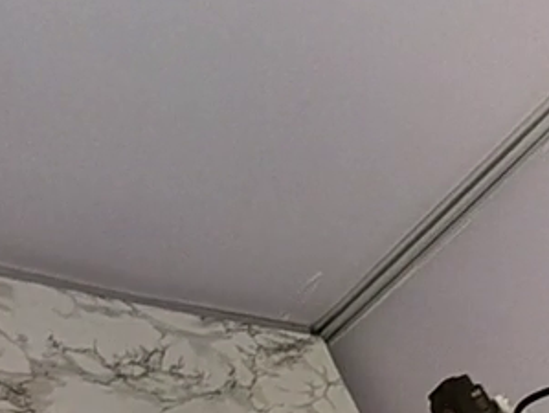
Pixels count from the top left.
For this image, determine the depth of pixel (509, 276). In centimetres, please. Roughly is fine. 80 centimeters or so.
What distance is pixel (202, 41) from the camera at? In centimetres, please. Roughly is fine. It's 56 centimeters away.
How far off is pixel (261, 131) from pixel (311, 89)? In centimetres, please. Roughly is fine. 7 centimeters
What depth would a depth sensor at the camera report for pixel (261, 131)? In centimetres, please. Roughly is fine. Around 66 centimeters.
